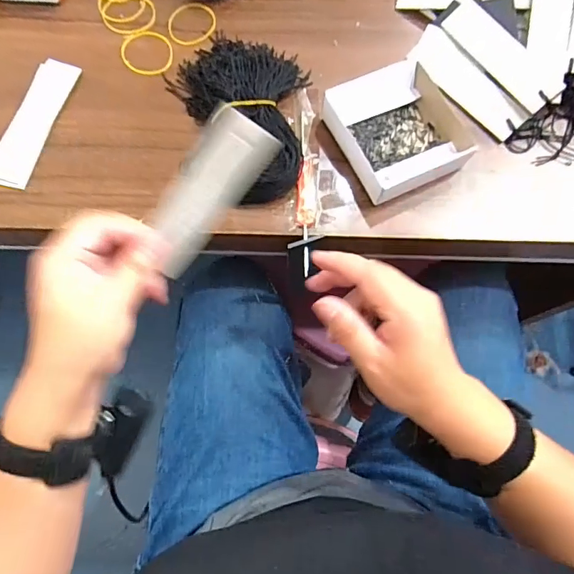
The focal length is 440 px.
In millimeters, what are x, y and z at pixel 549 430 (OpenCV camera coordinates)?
(680, 372, 1108)

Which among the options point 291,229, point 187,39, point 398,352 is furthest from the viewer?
point 187,39

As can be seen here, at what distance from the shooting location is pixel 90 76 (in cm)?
41.6

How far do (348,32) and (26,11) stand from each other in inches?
12.49

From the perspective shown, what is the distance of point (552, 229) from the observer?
0.407 meters

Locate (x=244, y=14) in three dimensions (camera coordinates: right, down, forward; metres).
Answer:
(-0.042, -0.267, 0.440)

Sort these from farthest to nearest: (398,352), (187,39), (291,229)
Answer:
(187,39) > (291,229) > (398,352)

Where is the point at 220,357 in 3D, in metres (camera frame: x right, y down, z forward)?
(-0.071, 0.076, 0.466)

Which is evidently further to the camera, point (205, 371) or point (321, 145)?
point (205, 371)

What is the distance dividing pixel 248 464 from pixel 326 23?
1.488 feet

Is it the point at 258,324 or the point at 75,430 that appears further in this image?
the point at 258,324

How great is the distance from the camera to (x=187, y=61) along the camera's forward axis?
425 mm

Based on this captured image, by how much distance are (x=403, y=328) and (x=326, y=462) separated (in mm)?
369

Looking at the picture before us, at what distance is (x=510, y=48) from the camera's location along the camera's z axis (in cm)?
40.5

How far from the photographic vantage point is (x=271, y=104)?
1.263 ft

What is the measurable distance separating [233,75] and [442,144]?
0.645 feet

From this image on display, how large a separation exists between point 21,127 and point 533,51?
45.9cm

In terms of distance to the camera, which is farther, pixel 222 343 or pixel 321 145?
pixel 222 343

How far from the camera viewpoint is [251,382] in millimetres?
469

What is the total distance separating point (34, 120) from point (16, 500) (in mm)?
312

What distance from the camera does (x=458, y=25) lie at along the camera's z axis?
0.420 metres

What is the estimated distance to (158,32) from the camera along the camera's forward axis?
0.435 m

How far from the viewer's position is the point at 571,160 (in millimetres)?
401
